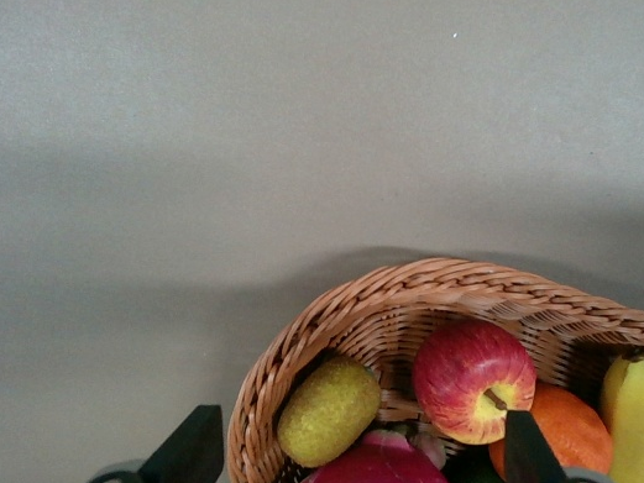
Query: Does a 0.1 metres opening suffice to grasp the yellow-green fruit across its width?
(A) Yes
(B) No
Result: A
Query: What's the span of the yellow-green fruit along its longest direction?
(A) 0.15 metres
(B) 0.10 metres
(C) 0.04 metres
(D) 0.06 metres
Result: D
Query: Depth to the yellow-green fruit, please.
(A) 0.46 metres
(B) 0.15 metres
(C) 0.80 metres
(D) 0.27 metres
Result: D
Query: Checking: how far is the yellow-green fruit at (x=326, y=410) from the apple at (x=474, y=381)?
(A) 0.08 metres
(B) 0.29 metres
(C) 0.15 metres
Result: A
